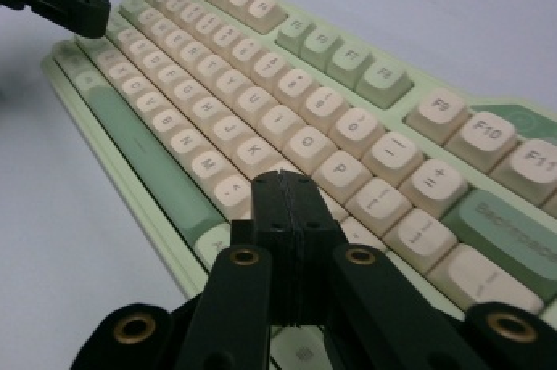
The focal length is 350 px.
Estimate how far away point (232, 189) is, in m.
0.146
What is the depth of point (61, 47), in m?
0.237
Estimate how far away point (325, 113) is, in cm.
15.2
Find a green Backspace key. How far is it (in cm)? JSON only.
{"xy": [512, 243], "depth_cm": 10.9}
